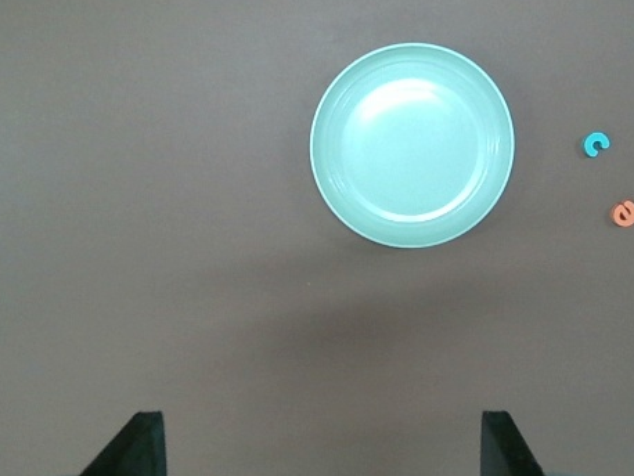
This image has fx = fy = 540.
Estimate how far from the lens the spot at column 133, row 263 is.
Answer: 580 millimeters
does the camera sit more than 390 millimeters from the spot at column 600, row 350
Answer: yes
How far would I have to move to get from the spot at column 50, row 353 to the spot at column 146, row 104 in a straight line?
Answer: 291 millimeters
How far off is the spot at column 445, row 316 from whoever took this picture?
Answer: 563 millimeters
